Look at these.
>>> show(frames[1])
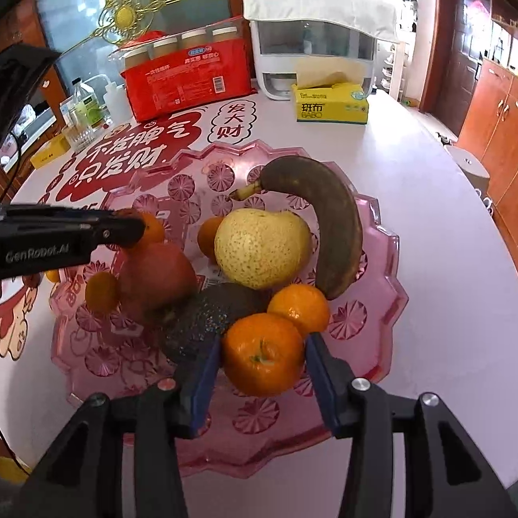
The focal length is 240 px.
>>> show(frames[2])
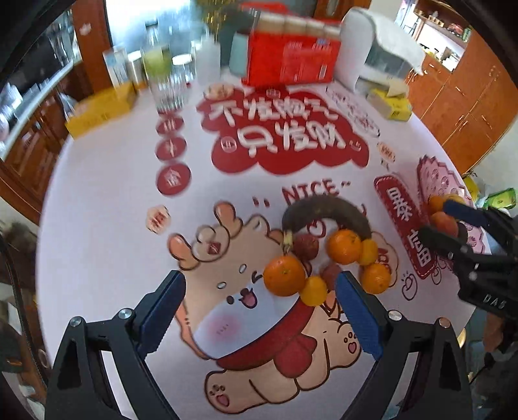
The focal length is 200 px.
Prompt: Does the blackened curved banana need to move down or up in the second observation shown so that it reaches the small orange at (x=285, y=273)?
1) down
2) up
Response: 1) down

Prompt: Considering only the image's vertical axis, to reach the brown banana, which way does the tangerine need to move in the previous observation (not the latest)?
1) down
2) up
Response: 2) up

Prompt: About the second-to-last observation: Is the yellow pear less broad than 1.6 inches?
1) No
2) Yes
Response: 1) No

